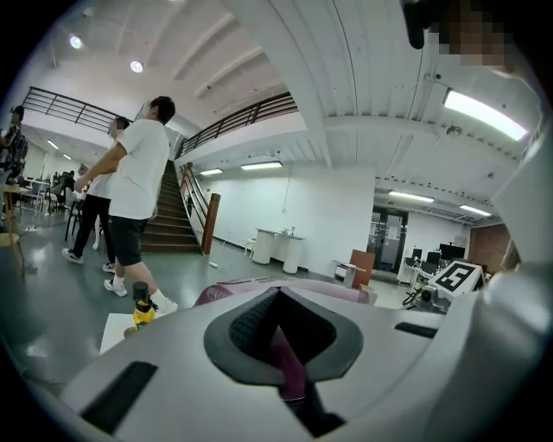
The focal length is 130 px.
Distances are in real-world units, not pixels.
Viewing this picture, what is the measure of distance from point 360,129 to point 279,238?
257.9cm

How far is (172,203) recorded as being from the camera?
2.865m

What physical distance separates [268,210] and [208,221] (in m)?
1.504

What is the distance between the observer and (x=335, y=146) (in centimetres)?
217.6

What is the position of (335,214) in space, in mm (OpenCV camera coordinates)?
(1262, -186, 2607)

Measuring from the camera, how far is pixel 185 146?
434.6 centimetres

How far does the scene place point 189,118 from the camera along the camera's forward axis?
14.471 feet

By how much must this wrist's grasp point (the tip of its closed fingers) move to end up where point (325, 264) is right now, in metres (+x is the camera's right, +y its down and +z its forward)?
(1.034, 0.819, 2.476)

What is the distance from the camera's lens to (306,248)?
2814mm

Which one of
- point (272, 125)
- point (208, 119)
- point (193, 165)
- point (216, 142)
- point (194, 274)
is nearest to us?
point (194, 274)

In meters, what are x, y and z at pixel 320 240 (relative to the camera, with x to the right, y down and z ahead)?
(0.948, 0.367, 2.698)

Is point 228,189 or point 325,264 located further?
point 228,189

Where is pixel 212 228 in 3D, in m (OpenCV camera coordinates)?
(-1.311, 0.104, 2.535)

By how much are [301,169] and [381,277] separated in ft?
15.621

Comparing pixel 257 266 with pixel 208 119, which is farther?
pixel 208 119

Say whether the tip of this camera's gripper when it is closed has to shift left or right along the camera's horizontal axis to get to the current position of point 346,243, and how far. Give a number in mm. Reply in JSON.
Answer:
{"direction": "right", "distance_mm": 1419}

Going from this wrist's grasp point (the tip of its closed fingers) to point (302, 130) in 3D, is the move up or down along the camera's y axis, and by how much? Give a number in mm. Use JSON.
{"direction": "up", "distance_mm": 1454}

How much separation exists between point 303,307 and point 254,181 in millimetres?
3893

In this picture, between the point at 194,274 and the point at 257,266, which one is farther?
the point at 257,266

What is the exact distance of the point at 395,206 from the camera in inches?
131.82

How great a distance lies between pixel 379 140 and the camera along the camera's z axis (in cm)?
161.8

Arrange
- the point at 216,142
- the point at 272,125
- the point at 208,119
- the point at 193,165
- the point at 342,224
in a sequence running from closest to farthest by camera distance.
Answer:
1. the point at 272,125
2. the point at 342,224
3. the point at 216,142
4. the point at 193,165
5. the point at 208,119

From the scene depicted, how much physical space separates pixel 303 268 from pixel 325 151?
2.445 m

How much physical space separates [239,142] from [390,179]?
3715 millimetres

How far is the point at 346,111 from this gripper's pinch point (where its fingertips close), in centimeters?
224.2

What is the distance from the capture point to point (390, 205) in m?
3.326

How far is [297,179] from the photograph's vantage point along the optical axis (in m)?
3.087
